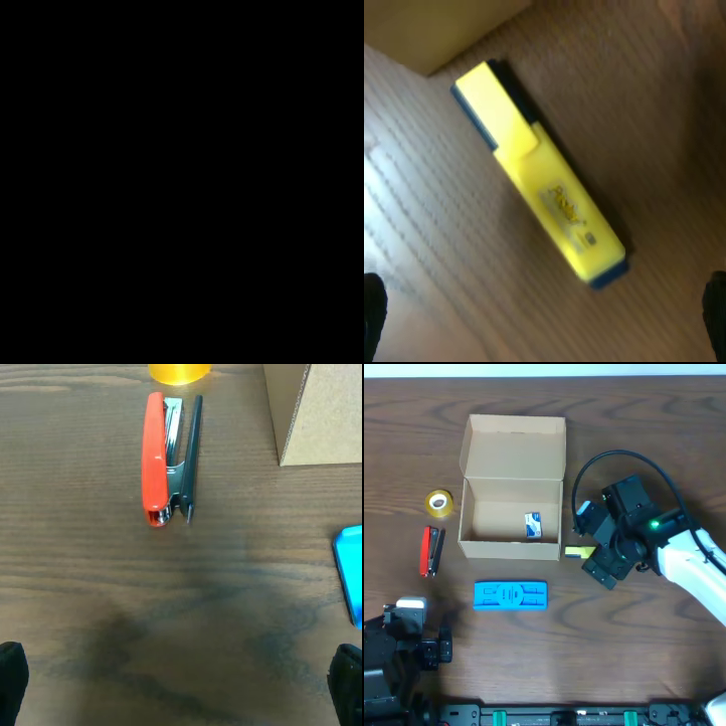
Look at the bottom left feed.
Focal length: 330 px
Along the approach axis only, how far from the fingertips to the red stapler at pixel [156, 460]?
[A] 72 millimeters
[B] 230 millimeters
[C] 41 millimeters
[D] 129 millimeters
D
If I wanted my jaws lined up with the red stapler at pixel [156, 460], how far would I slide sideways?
left 11 millimeters
